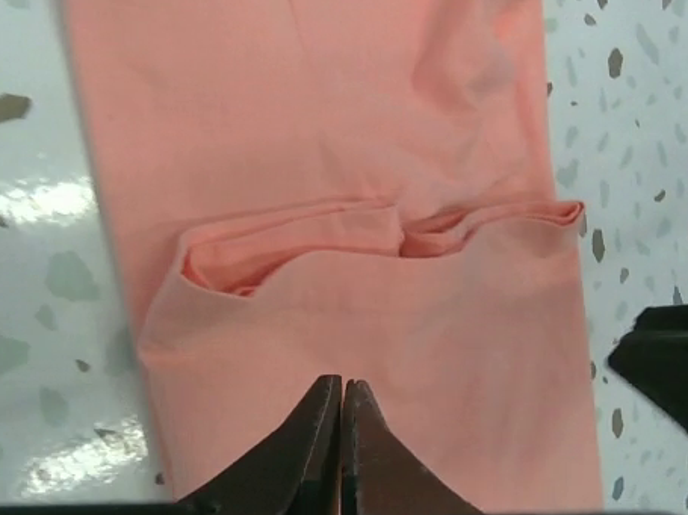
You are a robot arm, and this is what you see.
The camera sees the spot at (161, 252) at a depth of 0.217 metres.
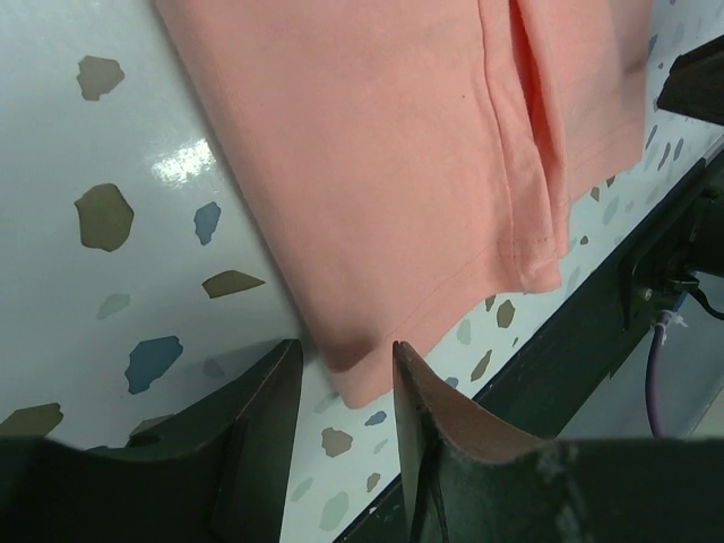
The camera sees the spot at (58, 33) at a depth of 0.088 metres.
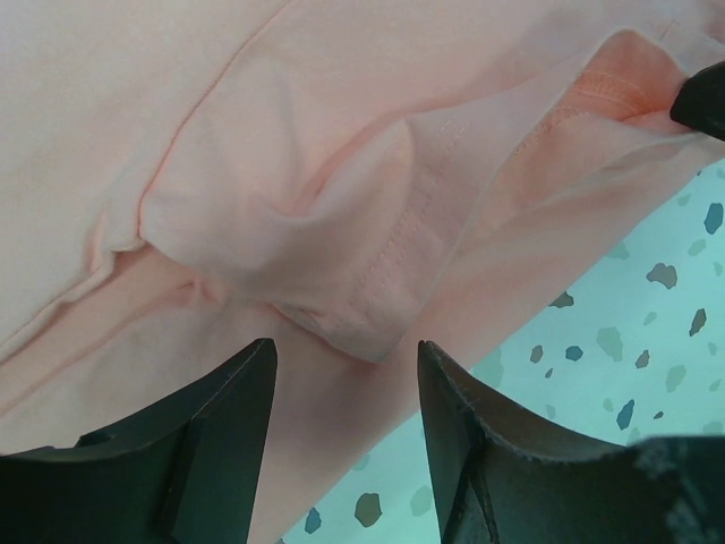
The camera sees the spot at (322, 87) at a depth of 0.153 metres.
